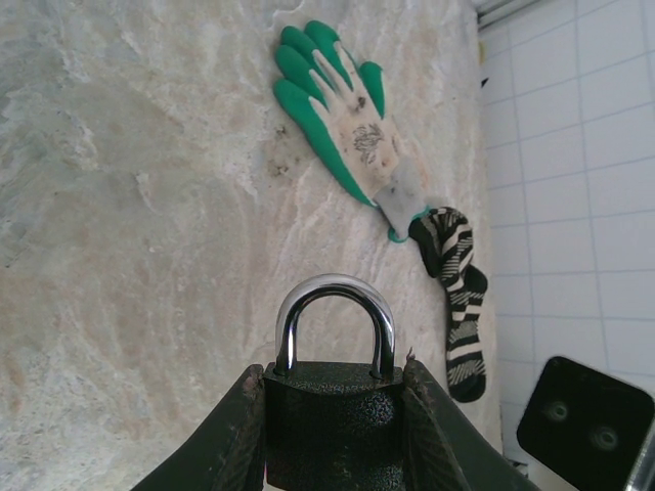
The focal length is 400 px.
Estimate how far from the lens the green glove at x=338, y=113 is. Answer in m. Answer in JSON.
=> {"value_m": 0.346}
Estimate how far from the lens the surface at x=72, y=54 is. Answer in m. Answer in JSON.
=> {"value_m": 0.225}
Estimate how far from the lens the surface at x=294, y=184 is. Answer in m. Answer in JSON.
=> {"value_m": 0.330}
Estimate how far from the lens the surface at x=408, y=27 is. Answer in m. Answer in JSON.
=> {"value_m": 0.484}
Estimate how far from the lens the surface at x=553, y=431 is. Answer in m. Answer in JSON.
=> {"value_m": 0.153}
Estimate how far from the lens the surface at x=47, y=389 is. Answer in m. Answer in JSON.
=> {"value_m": 0.202}
